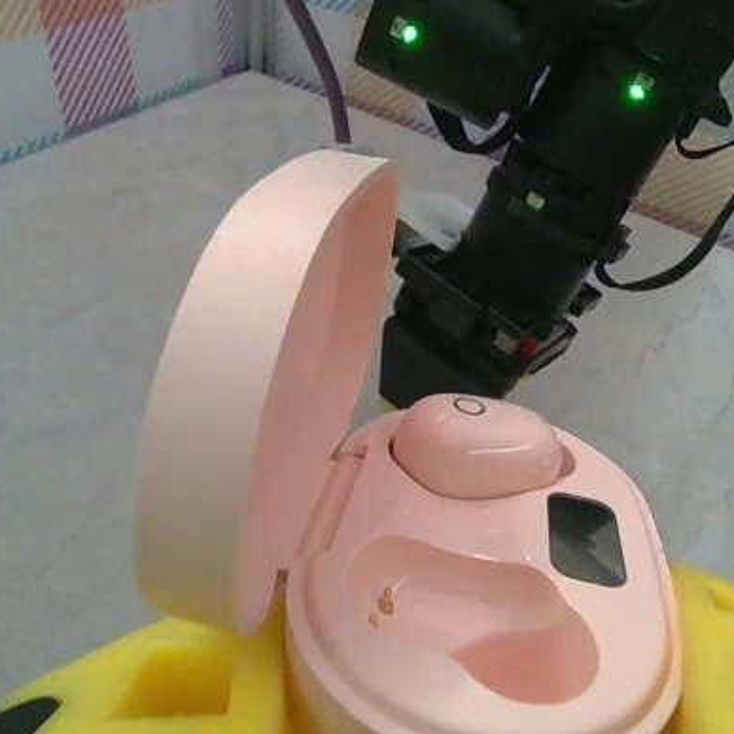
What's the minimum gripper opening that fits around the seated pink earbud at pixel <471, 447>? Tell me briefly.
Approximately 0.8in.
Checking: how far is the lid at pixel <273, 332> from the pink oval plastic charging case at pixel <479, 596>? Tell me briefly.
1.3in or so.
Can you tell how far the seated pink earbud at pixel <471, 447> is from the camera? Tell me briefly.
3.4in, roughly.
